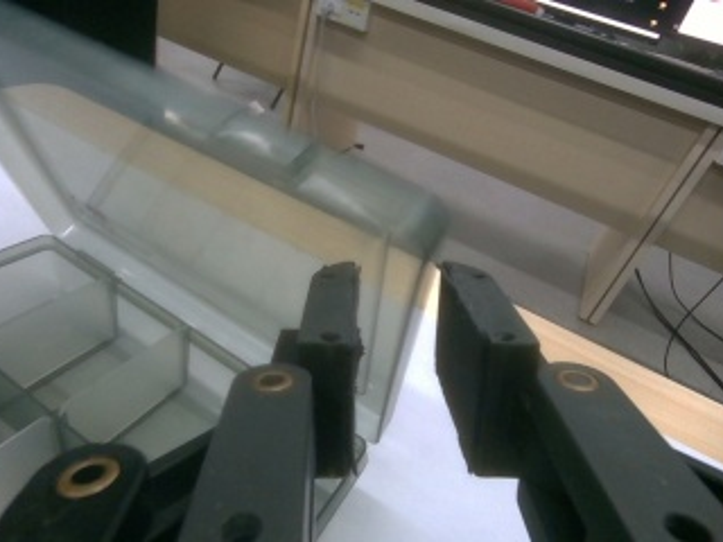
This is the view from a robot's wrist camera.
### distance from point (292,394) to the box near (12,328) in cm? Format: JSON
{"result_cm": 19.3}

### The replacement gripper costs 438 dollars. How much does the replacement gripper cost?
It costs 438 dollars.

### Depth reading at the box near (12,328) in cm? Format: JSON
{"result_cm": 20.1}

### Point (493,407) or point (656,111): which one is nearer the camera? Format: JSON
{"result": "point (493,407)"}

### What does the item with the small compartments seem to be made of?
It seems to be made of clear plastic.

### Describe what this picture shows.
Two black gripper fingers reach over a white surface beside a see-through divided box, with wooden desks and some cables in the background.

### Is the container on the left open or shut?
It is open, with its lid raised.

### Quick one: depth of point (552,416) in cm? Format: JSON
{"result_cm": 6.4}

